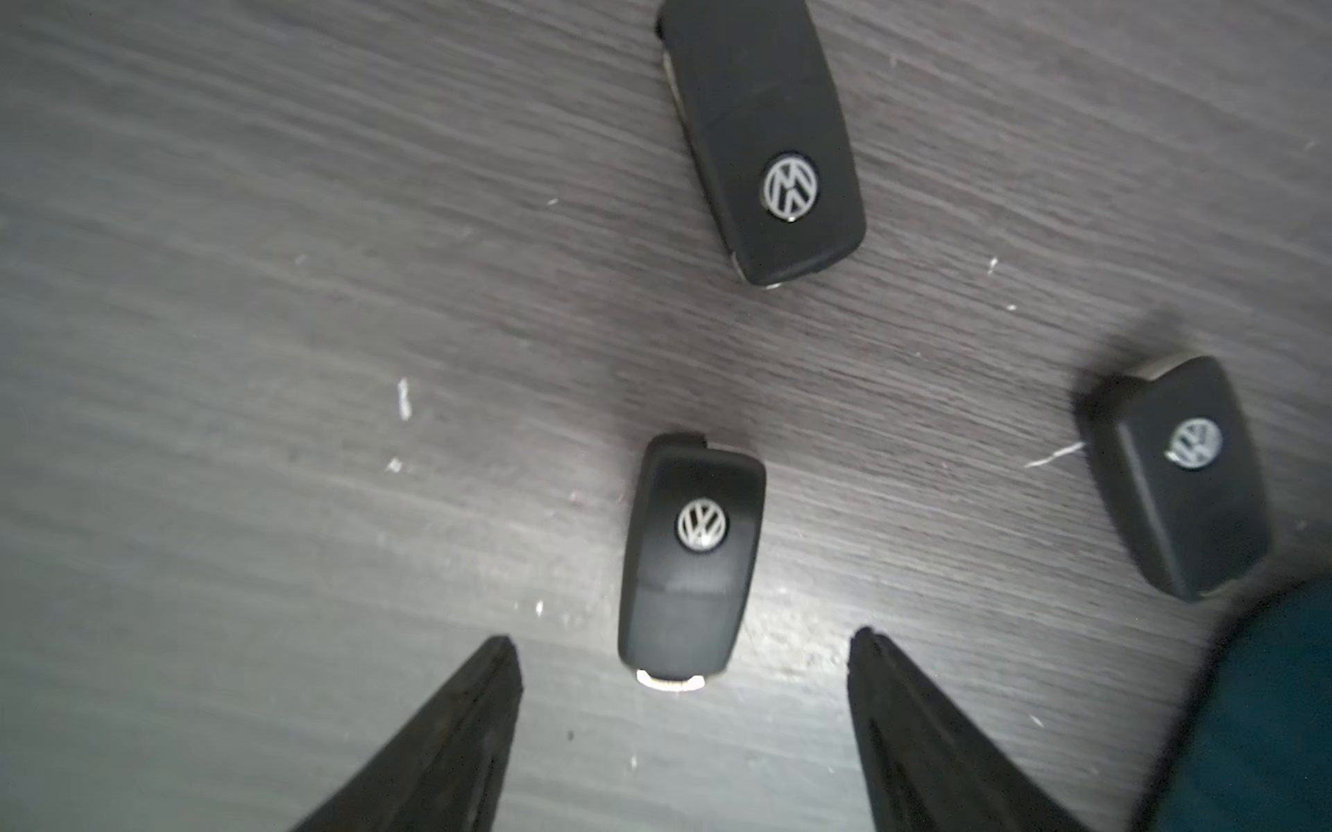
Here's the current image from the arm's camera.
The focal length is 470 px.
Give me the longest visible dimension of the black VW car key fob.
A) 1.1 inches B) 2.4 inches
Answer:
B
Quick check: the black VW car key fob wider than 0.9 inches?
A) Yes B) No
Answer:
A
The dark wood-grain bench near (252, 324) is how far from the camera?
A) 9.3 inches B) 4.6 inches
Answer:
B
How far do you reckon the black VW car key fob near (691, 555) is from the dark wood-grain bench?
A) 4.9 inches B) 10.3 inches
Answer:
A
